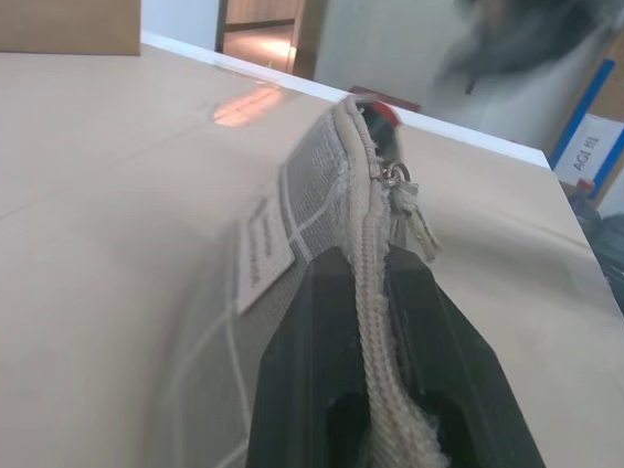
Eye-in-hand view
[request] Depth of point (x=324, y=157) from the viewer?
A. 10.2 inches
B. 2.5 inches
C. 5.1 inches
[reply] C
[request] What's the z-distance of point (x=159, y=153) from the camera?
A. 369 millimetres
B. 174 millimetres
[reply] A
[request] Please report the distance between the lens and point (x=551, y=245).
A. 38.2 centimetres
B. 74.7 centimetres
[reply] A
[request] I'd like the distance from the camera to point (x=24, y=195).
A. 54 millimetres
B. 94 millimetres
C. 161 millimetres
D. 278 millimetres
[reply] D
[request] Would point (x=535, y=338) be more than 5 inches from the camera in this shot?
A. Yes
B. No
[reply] A
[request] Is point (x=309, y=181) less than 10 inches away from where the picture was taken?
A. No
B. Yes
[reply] B
